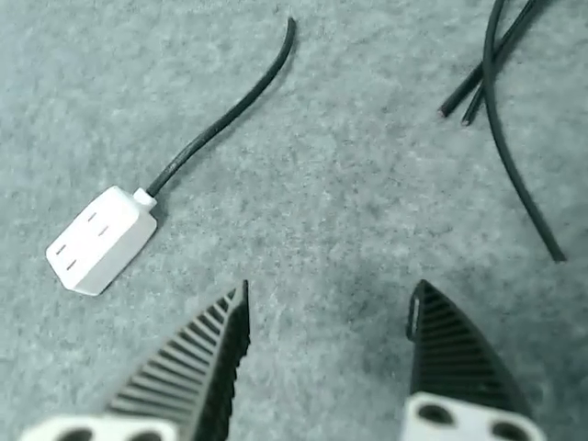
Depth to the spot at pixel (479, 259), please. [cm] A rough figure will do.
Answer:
16
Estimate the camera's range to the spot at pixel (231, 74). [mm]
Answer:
229
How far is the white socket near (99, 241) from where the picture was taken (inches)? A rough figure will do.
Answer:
8
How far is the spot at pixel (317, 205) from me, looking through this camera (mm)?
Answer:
185
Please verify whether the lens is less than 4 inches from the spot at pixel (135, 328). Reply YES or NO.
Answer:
NO
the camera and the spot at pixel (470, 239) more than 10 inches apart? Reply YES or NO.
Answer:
NO
